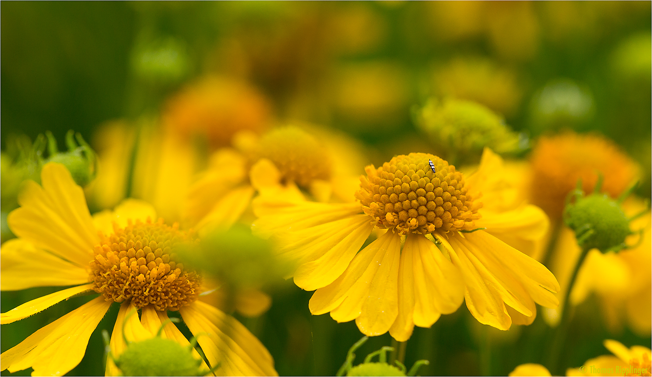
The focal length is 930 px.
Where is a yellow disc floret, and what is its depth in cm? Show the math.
Pixel: (417, 195)
Edges: (361, 185), (480, 207)
Span in pixels = sqrt((480 - 361)^2 + (207 - 185)^2) = 121 px
True span: about 1.9 cm
Distance from the camera = focal length * true span / span in pixels = 930 * 1.9 / 121 = 14.6 cm
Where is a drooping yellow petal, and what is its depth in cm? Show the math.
Pixel: (296, 215)
Edges: (253, 222), (360, 208)
Span in pixels = sqrt((360 - 253)^2 + (222 - 208)^2) = 108 px
True span: about 1.8 cm
Distance from the camera = focal length * true span / span in pixels = 930 * 1.8 / 108 = 15.5 cm
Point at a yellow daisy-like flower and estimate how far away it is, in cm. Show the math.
Pixel: (411, 250)
Edges: (252, 227), (555, 279)
Span in pixels = sqrt((555 - 252)^2 + (279 - 227)^2) = 307 px
True span: about 4.8 cm
Distance from the camera = focal length * true span / span in pixels = 930 * 4.8 / 307 = 14.5 cm
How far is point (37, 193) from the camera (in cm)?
14.9
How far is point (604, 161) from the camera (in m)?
0.20
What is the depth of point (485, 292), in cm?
14.2
